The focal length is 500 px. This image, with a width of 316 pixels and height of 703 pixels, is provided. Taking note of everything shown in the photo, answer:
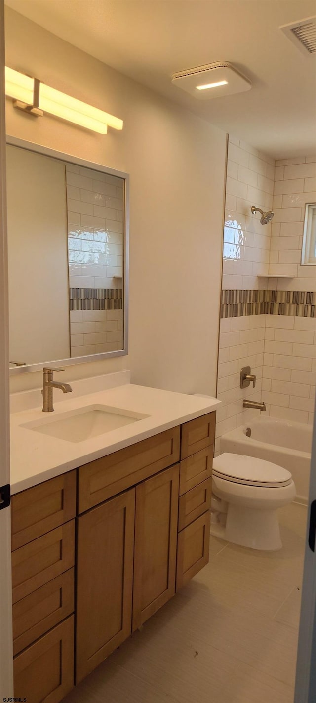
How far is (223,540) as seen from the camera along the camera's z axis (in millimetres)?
2902

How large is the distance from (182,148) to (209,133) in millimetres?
353

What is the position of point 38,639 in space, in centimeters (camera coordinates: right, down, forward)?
(-34, 82, 142)

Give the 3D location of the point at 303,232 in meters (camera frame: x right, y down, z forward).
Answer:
(1.14, -0.93, 3.87)

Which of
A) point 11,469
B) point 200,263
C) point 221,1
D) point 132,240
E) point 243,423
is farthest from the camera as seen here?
point 243,423

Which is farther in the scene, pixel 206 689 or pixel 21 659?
pixel 206 689

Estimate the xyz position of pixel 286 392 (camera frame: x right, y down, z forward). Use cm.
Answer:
(104, 34, 405)

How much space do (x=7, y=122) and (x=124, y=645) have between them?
207 cm

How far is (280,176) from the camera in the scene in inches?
155

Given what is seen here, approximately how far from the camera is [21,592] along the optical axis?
135 centimetres

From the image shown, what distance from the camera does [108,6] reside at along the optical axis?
1.74 meters

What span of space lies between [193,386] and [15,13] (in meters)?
2.09

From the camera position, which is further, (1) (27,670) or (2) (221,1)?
(2) (221,1)

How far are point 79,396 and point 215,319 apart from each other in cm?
137

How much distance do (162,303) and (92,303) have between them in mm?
581

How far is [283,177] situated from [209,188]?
1.14 meters

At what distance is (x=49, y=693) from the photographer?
1504mm

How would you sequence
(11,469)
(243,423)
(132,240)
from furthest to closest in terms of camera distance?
1. (243,423)
2. (132,240)
3. (11,469)

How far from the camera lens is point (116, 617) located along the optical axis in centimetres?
177

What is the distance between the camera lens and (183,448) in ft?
6.73

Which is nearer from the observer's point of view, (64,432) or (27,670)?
(27,670)

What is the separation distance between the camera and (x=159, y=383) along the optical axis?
280cm

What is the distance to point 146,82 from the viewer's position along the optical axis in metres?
2.39
